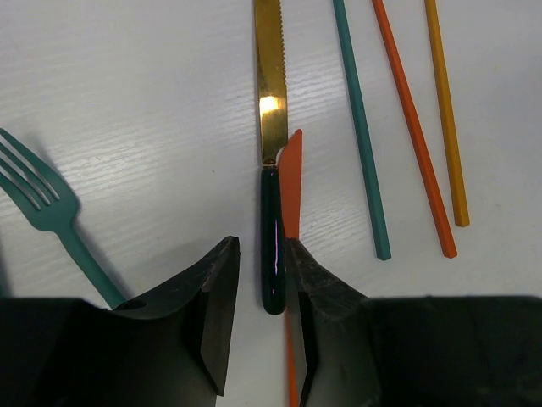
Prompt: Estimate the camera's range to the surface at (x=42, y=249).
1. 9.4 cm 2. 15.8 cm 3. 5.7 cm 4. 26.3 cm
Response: 2. 15.8 cm

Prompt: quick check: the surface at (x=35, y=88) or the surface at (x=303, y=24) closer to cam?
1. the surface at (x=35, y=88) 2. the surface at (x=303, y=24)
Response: 1. the surface at (x=35, y=88)

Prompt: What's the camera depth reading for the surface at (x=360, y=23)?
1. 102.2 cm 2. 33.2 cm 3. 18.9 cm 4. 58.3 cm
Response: 3. 18.9 cm

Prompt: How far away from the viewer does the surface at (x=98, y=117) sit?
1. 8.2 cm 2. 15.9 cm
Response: 2. 15.9 cm

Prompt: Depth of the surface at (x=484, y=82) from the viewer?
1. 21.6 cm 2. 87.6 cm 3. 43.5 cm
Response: 1. 21.6 cm

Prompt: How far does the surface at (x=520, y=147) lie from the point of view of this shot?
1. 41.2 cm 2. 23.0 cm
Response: 2. 23.0 cm

